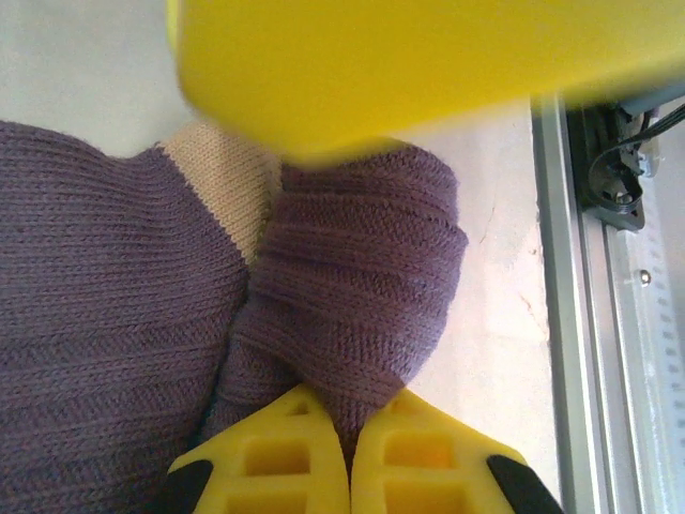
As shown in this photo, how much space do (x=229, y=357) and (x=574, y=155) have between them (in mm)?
242

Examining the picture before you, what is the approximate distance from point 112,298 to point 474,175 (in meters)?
0.150

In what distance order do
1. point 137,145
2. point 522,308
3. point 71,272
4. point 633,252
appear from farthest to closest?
point 633,252, point 522,308, point 137,145, point 71,272

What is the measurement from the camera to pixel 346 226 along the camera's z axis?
84 mm

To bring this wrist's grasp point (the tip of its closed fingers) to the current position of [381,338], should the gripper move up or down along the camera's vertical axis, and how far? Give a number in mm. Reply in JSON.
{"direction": "up", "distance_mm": 20}

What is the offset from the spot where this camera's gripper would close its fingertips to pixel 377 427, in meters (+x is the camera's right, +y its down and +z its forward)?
(0.004, -0.005, -0.021)

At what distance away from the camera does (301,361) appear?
82mm

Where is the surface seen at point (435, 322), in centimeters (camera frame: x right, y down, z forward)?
(1.8, 1.3, 8.3)

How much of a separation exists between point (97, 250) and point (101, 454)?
39mm

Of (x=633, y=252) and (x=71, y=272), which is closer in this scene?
(x=71, y=272)

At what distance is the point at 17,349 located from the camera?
0.074 metres

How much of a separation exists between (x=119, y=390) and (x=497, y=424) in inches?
5.34

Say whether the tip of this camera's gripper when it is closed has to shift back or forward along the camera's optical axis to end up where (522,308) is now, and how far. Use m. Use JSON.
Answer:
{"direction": "forward", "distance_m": 0.091}

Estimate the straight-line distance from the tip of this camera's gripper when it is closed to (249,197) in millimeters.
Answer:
57

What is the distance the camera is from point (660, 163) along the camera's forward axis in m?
0.342

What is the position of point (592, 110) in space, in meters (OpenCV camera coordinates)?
(0.161, -0.094, 0.269)

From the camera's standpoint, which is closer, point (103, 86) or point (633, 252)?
point (103, 86)

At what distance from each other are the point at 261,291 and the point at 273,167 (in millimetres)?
35

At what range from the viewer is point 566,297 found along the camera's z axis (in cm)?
20.6

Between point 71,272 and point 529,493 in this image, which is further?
point 71,272

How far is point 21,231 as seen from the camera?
0.077 m

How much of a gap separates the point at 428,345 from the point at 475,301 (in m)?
0.091

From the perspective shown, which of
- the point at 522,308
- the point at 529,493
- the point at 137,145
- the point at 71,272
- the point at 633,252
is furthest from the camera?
the point at 633,252

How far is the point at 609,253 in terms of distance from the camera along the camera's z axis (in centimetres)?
25.1

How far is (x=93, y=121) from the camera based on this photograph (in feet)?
0.317

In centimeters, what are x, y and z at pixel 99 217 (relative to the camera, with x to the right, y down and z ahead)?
(-4.9, -0.8, 8.5)

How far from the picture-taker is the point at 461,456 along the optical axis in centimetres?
6.4
